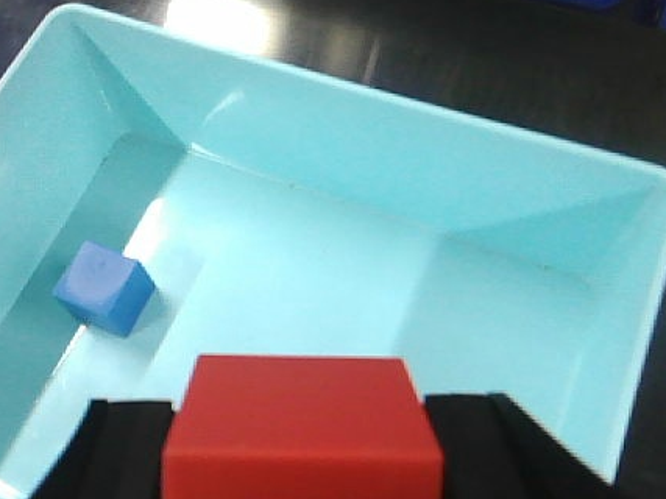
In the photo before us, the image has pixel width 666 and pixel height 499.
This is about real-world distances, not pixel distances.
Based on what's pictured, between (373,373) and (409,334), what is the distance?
294mm

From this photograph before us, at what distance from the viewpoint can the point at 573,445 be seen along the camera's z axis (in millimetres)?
344

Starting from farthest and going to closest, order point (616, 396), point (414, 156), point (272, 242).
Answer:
point (272, 242) > point (414, 156) > point (616, 396)

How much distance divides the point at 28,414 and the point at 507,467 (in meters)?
0.35

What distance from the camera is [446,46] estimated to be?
51.0cm

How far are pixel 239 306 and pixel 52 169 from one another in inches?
5.11

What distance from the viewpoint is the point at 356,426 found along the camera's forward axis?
0.335 feet

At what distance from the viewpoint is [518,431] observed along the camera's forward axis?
10.4 centimetres

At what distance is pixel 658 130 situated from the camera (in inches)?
18.80

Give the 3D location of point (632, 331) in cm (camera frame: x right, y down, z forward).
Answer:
(12.0, 3.3, 31.8)

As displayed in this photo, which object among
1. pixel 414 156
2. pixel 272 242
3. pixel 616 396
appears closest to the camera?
pixel 616 396

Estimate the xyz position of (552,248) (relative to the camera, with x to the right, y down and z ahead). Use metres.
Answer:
(0.115, 0.000, 0.411)

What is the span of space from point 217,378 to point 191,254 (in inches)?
12.84

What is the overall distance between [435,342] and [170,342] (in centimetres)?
14.1

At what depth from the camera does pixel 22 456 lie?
38.6 centimetres

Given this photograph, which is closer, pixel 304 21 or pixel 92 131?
pixel 92 131

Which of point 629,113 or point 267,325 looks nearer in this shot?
point 267,325

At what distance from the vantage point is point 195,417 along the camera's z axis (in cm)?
10.2

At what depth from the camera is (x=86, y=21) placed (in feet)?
1.31

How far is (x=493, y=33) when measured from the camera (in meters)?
0.51

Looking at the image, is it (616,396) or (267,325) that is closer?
(616,396)

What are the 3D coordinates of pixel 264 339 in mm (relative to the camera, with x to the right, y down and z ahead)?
(-37, 48, 409)

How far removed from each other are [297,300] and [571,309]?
14.5 cm
